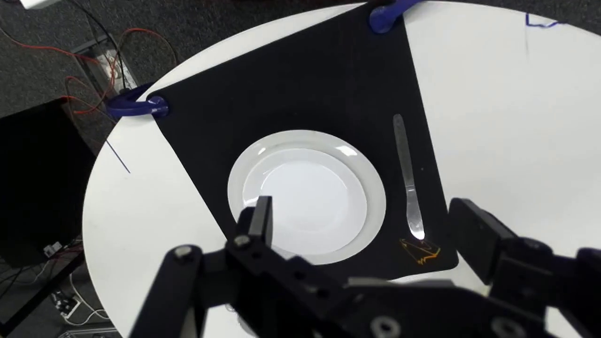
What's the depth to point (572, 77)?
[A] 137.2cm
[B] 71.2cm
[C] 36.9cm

C

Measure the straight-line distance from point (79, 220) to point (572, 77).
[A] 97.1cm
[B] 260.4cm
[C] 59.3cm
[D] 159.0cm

D

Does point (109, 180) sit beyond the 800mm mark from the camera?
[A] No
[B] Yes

A

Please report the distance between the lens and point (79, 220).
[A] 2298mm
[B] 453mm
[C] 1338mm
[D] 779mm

C

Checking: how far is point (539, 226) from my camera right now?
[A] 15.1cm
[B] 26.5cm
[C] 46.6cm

C

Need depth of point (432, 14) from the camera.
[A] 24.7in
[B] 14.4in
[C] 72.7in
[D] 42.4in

B

